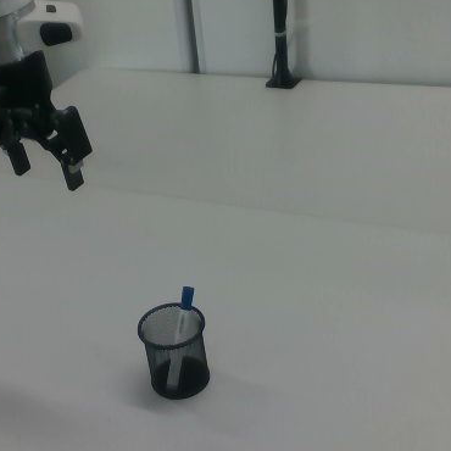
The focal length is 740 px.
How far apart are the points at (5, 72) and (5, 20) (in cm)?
5.8
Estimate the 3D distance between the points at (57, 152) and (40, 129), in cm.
3.2
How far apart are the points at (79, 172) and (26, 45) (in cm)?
16.2
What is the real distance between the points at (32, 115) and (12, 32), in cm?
10.4
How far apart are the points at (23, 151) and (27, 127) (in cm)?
9.0
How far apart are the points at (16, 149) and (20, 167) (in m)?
0.025
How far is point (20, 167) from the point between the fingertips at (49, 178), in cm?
4.5
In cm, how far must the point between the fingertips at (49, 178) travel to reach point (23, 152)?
5.0
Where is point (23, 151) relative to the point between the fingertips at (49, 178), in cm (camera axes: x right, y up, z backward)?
-3.4, 3.4, -1.4
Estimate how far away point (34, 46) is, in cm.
77.5
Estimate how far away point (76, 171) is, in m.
0.859
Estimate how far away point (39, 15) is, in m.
0.766
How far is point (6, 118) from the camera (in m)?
0.849
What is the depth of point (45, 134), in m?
0.844
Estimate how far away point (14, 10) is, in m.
0.753
